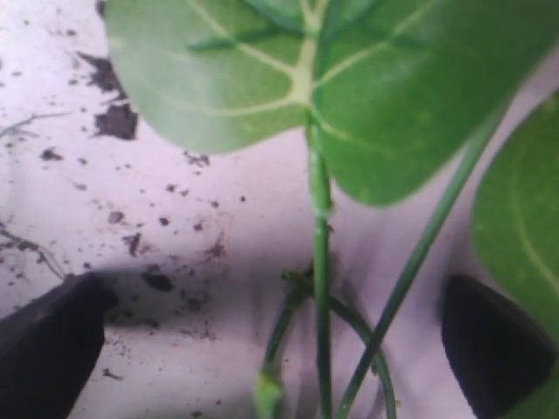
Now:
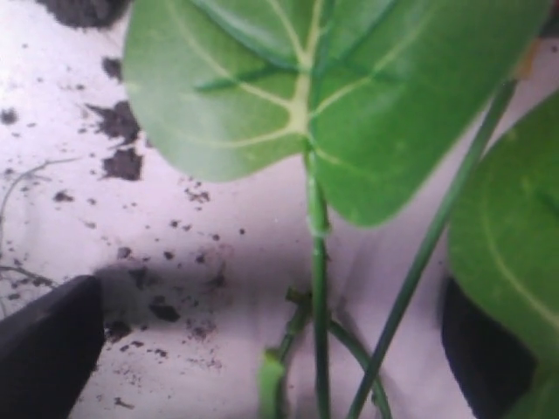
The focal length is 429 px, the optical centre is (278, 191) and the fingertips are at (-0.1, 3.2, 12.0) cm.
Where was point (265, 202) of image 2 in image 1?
[267, 168]
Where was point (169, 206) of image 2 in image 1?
[166, 169]
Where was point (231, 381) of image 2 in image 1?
[225, 354]
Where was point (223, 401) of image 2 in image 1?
[215, 374]
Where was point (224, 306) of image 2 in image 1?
[221, 277]
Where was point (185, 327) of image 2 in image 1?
[179, 298]
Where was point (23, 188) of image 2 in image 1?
[7, 145]
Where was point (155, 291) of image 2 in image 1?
[149, 260]
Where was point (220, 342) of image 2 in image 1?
[215, 314]
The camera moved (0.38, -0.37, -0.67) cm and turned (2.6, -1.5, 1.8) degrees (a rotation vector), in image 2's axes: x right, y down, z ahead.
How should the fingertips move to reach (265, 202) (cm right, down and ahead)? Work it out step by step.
Match in image 1: (267, 168)
Lens distortion: small
Without the rotation = (267, 168) rotated by (-2.6, 1.5, -1.8) degrees = (278, 188)
Parallax in y = 188 - 202 = -14 px
Pixels from centre = 188 - 191 = -3 px
Depth = (focal length · move down - pixels from centre · move ahead) / parallax = (429 · (-0.37) - (-3) · (-0.67)) / (-14) = (-158.73 - 2.01) / (-14) = -160.74 / (-14) = 11.5 cm
Right of the camera = (x - centre x) · depth / focal length = (265 - 278) · 11.5 / 429 = -0.3 cm
Down from the camera = (y - centre y) · depth / focal length = (202 - 191) · 11.5 / 429 = 0.3 cm
Offset = (right, down, depth) - fingertips = (-0.3, 0.3, 11.5) - (-0.1, 3.2, 12.0) = (-0.2, -2.9, -0.5) cm
Between the fingers? no
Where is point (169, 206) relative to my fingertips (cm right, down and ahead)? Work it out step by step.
Match in image 1: (166, 169)
Lens distortion: small
Without the rotation = (166, 169) rotated by (-2.6, 1.5, -1.8) degrees = (178, 192)
Parallax in y = 192 - 206 = -14 px
Pixels from centre = 192 - 191 = 1 px
Depth = (focal length · move down - pixels from centre · move ahead) / parallax = (429 · (-0.37) - 1 · (-0.67)) / (-14) = (-158.73 - (-0.67)) / (-14) = -158.06 / (-14) = 11.3 cm
Right of the camera = (x - centre x) · depth / focal length = (169 - 278) · 11.3 / 429 = -2.9 cm
Down from the camera = (y - centre y) · depth / focal length = (206 - 191) · 11.3 / 429 = 0.4 cm
Offset = (right, down, depth) - fingertips = (-2.9, 0.4, 11.3) - (-0.1, 3.2, 12.0) = (-2.8, -2.8, -0.7) cm
Between the fingers? no
